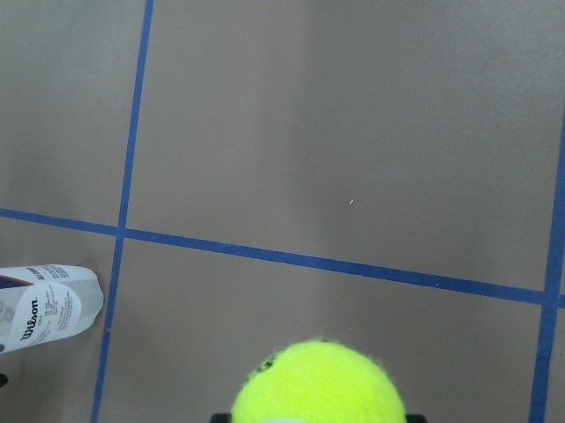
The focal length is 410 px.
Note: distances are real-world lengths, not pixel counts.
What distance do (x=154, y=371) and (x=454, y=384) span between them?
27.7 cm

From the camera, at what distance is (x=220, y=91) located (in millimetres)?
402

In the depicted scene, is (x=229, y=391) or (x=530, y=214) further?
(x=229, y=391)

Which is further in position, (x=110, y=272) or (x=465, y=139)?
(x=110, y=272)

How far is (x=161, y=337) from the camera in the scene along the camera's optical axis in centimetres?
40.7

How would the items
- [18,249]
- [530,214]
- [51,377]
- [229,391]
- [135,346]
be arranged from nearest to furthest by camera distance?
[530,214]
[229,391]
[135,346]
[51,377]
[18,249]

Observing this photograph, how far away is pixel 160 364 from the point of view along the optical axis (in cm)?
40.5

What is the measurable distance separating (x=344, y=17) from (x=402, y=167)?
147 millimetres

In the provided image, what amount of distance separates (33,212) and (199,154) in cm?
22.8

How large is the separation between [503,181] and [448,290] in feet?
0.309

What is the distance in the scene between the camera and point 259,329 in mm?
372

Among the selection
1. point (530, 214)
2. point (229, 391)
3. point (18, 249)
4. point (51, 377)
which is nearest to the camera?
point (530, 214)

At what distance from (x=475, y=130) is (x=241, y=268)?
23.2 centimetres

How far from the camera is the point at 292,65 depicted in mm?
378

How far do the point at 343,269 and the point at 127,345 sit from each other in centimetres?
24.1

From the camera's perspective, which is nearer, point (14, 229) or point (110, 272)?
point (110, 272)

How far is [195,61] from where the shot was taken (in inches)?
16.32

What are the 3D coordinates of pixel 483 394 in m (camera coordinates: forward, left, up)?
(0.308, -0.152, -0.140)

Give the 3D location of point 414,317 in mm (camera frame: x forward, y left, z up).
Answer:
(328, -106, -87)

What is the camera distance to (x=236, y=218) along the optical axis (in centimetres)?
38.7

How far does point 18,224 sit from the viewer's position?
48.5 centimetres

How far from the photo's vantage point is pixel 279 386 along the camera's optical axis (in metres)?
0.133

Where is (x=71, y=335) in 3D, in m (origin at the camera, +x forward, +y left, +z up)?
(0.404, 0.210, -0.125)
